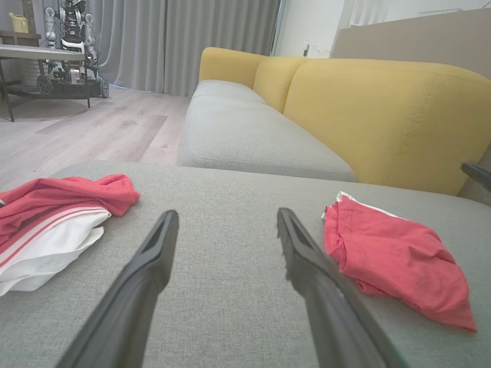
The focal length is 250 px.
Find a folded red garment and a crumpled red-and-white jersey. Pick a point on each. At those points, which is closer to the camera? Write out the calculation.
Folded red garment: at (400, 261), depth ≈ 27.0 cm
Crumpled red-and-white jersey: at (1, 234), depth ≈ 23.9 cm
Compare the depths: 23.9 < 27.0
Closer to the camera: crumpled red-and-white jersey
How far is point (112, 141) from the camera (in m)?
1.579
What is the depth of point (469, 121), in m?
0.622
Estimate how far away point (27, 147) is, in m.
1.335
